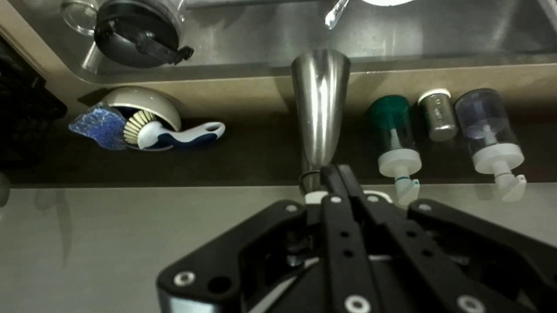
**If the arm picks up objects in order from the left of the image to the right, which does it grab first, the small metal canister at (434, 101) or the handle at (203, 134)?**
the handle

**After turning the image 90 degrees clockwise, is the handle at (203, 134) above or below the small metal canister at (434, 101)?**
above

